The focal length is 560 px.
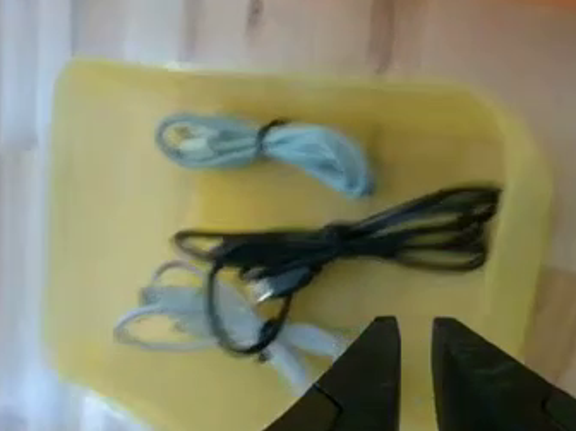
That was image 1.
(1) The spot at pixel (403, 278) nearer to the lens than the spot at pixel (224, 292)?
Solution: Yes.
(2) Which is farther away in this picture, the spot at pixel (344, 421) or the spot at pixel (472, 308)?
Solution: The spot at pixel (472, 308), it's more distant.
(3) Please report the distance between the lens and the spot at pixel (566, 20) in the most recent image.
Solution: It's about 0.166 meters away.
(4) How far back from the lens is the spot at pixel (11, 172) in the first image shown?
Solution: Roughly 0.395 meters from the viewpoint.
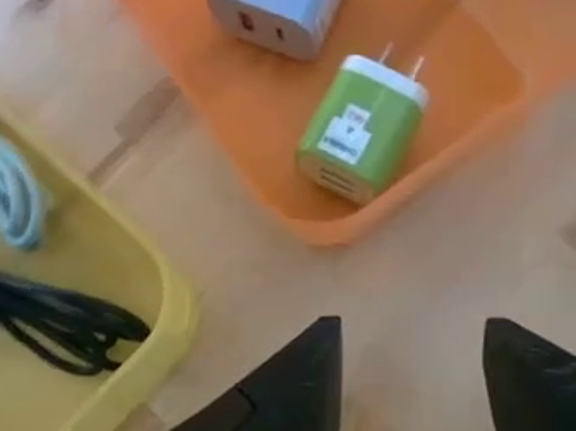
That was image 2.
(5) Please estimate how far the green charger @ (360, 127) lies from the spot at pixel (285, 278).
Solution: approx 0.061 meters
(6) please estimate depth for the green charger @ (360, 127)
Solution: Roughly 0.176 meters from the viewpoint.
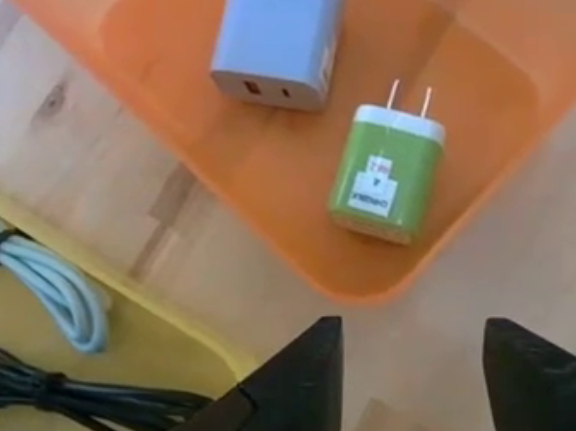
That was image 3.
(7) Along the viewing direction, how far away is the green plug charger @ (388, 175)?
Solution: The depth is 0.177 meters.
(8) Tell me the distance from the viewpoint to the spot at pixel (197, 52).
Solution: About 0.237 meters.
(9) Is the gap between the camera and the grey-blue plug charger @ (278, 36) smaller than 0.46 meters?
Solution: Yes.
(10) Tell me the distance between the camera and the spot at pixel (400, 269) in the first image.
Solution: I'd estimate 0.204 meters.
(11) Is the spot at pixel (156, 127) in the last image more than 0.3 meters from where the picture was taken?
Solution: No.
